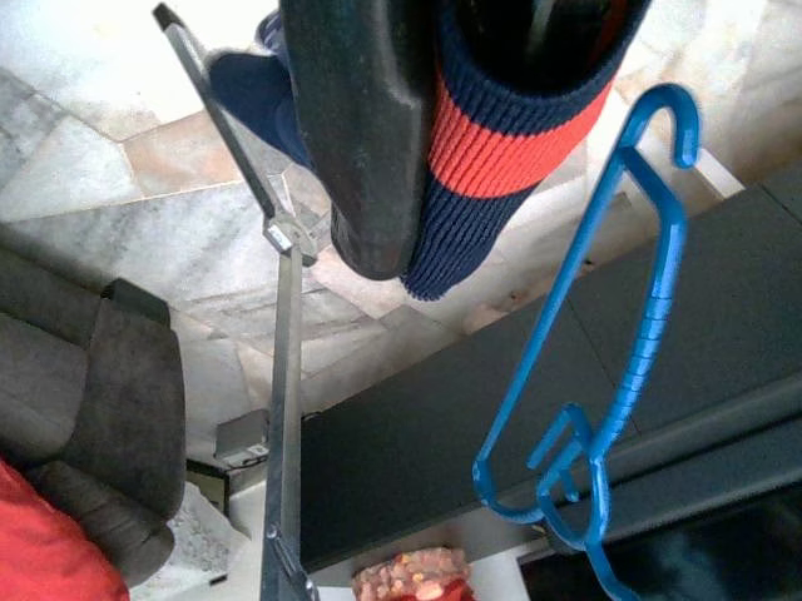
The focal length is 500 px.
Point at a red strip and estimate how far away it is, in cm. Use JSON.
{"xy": [478, 162], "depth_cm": 6.0}
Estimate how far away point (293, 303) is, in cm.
53.6
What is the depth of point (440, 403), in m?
0.93
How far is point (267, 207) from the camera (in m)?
0.61
